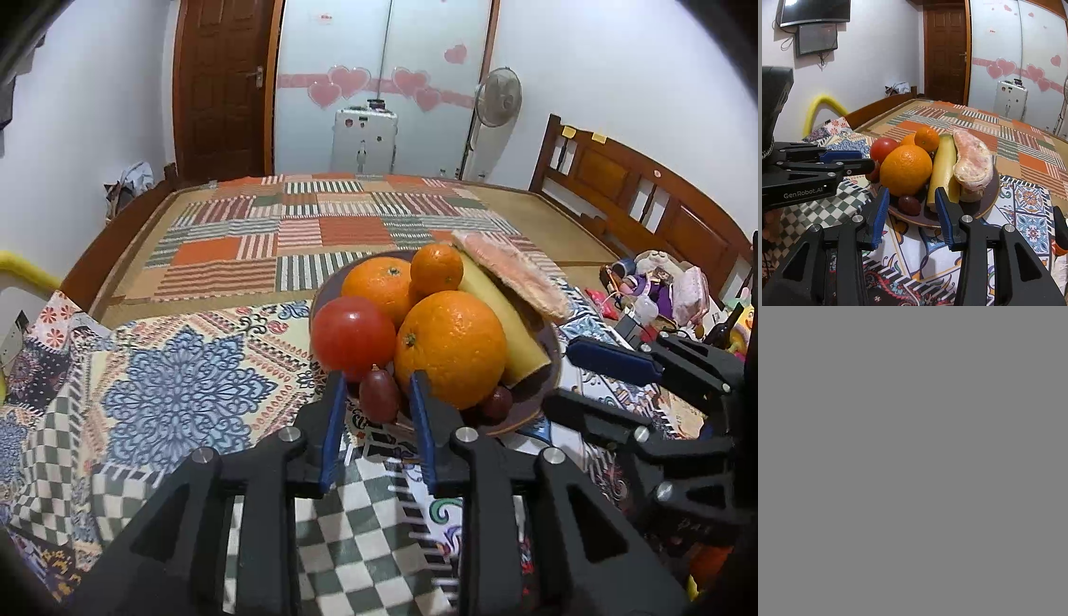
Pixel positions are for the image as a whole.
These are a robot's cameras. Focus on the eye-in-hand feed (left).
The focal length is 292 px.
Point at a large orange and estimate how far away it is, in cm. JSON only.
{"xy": [450, 348], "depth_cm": 13.5}
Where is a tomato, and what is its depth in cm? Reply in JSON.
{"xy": [353, 339], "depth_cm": 14.7}
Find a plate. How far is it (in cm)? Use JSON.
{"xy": [525, 407], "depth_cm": 16.4}
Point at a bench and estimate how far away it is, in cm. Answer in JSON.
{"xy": [189, 389], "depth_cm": 17.0}
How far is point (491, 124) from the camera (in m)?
1.496
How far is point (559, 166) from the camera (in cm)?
128.2
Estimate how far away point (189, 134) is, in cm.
180.0
